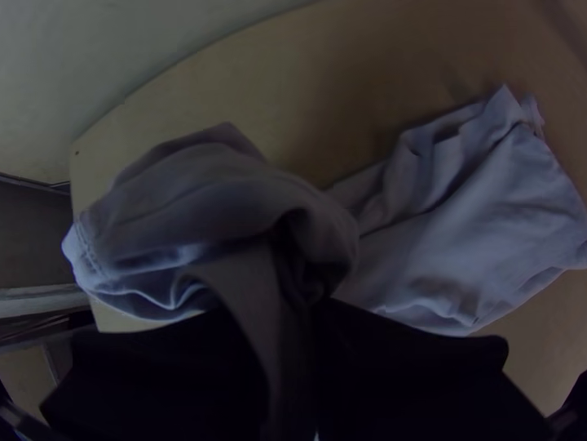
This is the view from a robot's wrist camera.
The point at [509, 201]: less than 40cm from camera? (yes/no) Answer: Yes
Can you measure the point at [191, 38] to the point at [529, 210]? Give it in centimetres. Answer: ~43.4cm
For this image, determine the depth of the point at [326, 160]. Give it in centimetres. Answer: Around 26.4cm.
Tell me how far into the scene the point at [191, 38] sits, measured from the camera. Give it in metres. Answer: Roughly 0.292m.
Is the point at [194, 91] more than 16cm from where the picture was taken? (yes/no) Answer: Yes
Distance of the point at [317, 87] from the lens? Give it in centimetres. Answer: Somewhere near 27.6cm.
